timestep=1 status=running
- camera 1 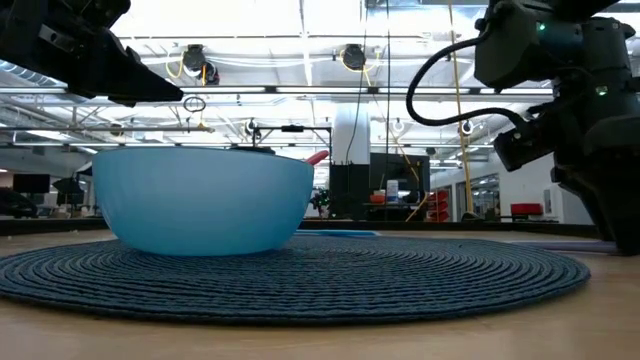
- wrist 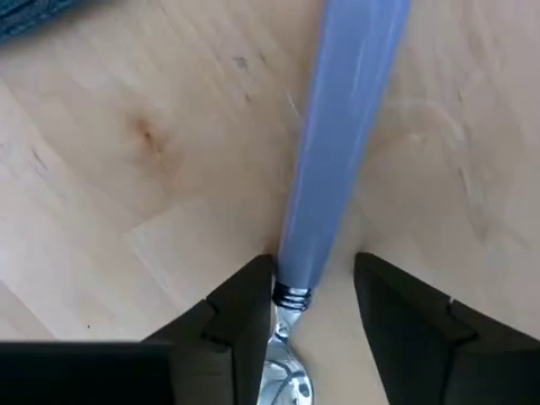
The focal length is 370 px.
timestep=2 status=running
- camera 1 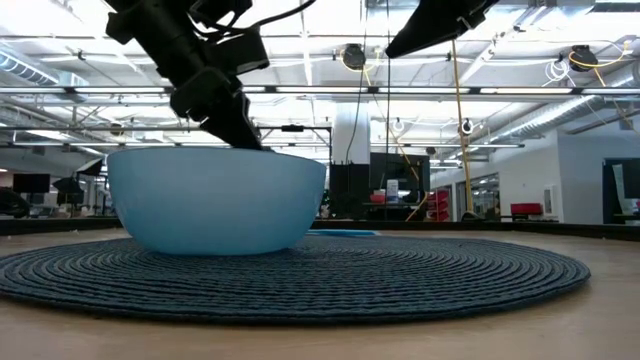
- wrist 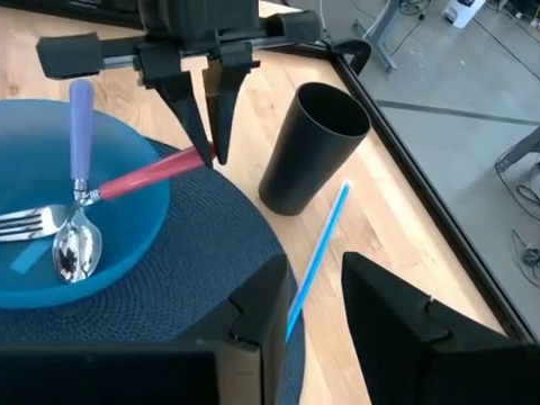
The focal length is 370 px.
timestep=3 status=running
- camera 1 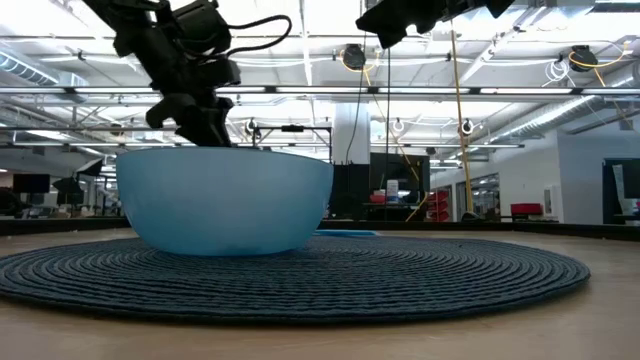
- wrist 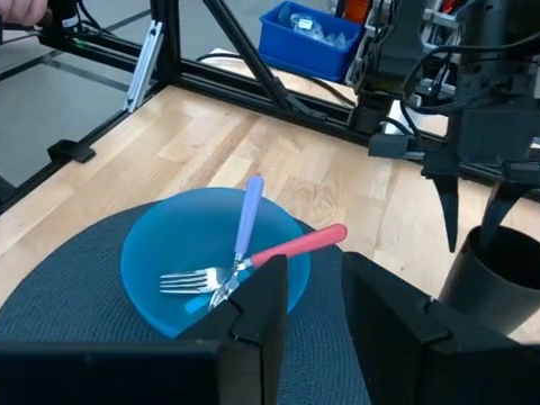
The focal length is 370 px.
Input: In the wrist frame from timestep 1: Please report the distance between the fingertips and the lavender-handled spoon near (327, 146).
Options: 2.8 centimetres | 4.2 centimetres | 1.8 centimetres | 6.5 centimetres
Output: 4.2 centimetres
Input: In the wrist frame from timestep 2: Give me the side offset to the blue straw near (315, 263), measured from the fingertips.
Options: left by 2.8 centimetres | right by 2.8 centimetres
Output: right by 2.8 centimetres
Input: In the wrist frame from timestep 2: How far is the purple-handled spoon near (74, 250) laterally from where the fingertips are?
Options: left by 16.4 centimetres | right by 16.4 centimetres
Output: left by 16.4 centimetres
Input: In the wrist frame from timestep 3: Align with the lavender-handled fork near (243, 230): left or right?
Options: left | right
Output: left
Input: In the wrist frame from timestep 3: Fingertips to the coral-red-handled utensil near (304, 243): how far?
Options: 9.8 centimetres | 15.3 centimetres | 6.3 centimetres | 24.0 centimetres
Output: 24.0 centimetres
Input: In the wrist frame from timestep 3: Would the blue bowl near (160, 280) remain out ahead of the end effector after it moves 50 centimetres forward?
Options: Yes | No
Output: No
